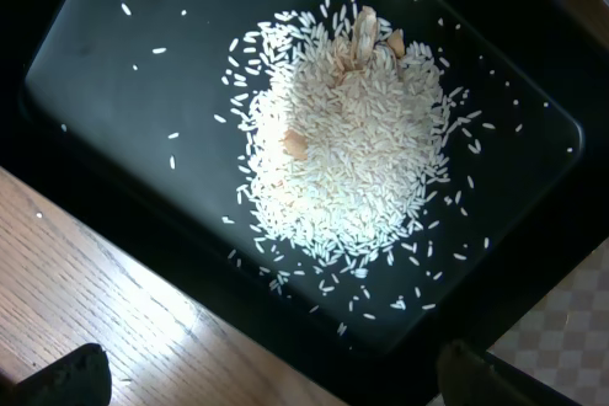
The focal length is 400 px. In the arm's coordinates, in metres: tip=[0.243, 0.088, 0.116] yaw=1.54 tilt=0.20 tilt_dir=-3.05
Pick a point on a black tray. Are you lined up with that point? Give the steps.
Black tray: pixel (545, 226)
Where the gripper would land: (275, 226)
Gap right in the image ≈ 0.136 m
Gap up in the image ≈ 0.005 m
Image right, in the arm's axes = (cos(yaw), sin(yaw)) = (cos(1.54), sin(1.54)) = (0.031, 1.000)
Image up, in the arm's axes = (-sin(yaw), cos(yaw)) = (-1.000, 0.031)
Move = gap right × image right + gap up × image up = 0.136 × (0.031, 1.000) + 0.005 × (-1.000, 0.031) = (-0.001, 0.136) m
New position = tip + move = (0.243, 0.088) + (-0.001, 0.136) = (0.242, 0.224) m
Length of the move = √((-0.001)² + 0.136²) = 0.136 m
Lined up (within 0.02 m)? 0.136 ≥ 0.02, so no
